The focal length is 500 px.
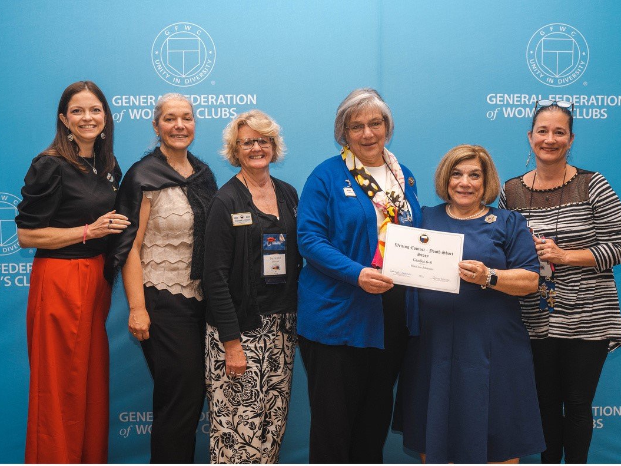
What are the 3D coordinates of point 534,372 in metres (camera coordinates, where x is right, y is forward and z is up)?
(0.98, 2.17, -0.61)

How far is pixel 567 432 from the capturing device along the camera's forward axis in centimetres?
233

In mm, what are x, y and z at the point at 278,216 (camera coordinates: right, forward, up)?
(-146, 2302, 76)

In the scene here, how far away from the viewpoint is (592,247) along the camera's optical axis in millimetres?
2265

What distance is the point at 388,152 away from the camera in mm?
2328

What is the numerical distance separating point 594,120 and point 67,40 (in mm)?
3256

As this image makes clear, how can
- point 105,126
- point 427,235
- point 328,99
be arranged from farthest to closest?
point 328,99, point 105,126, point 427,235

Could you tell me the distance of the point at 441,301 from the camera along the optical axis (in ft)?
6.91

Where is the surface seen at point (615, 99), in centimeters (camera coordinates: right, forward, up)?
(188, 304, 82)

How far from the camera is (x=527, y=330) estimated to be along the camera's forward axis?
226 centimetres

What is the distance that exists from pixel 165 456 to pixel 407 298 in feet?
4.37

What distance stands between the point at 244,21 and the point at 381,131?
1376 millimetres

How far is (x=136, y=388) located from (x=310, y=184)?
72.2 inches

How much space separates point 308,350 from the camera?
7.18 ft

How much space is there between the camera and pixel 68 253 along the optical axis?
2346 millimetres

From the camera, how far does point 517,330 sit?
6.89ft

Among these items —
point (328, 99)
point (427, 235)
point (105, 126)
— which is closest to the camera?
point (427, 235)

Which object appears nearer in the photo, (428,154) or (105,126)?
(105,126)

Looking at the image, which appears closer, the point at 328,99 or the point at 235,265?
the point at 235,265

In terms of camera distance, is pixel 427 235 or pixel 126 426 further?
pixel 126 426

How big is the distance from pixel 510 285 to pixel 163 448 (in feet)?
5.60

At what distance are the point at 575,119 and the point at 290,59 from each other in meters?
1.80

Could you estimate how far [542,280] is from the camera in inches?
90.3
